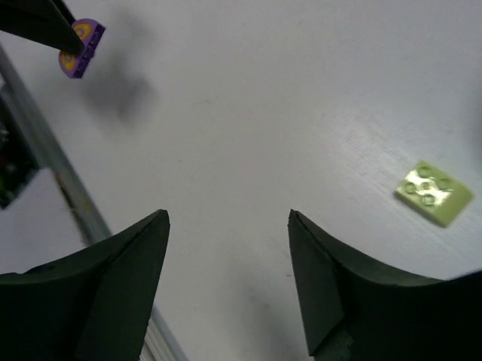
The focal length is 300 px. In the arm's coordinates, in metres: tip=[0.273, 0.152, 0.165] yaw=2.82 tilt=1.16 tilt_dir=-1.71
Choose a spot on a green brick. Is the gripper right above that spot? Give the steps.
Green brick: at (435, 195)
Going straight down, the gripper lands at: (294, 235)
Gap right in the image ≈ 0.116 m
Gap up in the image ≈ 0.027 m
Image right, in the arm's axes = (cos(yaw), sin(yaw)) = (cos(2.82), sin(2.82)) = (-0.949, 0.316)
Image up, in the arm's axes = (-sin(yaw), cos(yaw)) = (-0.316, -0.949)
Move = gap right * image right + gap up * image up = 0.116 * (-0.949, 0.316) + 0.027 * (-0.316, -0.949) = (-0.119, 0.011) m
Target = tip + move = (0.273, 0.152) + (-0.119, 0.011) = (0.154, 0.163) m
Distance to move = sqrt((-0.119)^2 + 0.011^2) = 0.120 m
Lined up (within 0.02 m)? 0.120 >= 0.02, so no
